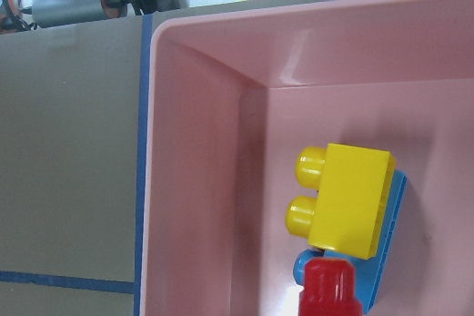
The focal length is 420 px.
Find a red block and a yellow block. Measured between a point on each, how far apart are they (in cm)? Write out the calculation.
Red block: pixel (330, 310), depth ≈ 21.2 cm
Yellow block: pixel (340, 220), depth ≈ 24.8 cm
Difference in the image plane ≈ 4.5 cm
Depth difference = 24.8 - 21.2 = 3.6 cm
Distance = sqrt(difference in the image plane^2 + depth difference^2) = sqrt(4.5^2 + 3.6^2) = 5.8 cm
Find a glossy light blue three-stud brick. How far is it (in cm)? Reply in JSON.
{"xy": [368, 269], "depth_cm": 27.1}
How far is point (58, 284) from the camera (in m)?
0.40
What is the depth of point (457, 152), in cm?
29.1
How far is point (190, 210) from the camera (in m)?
0.28
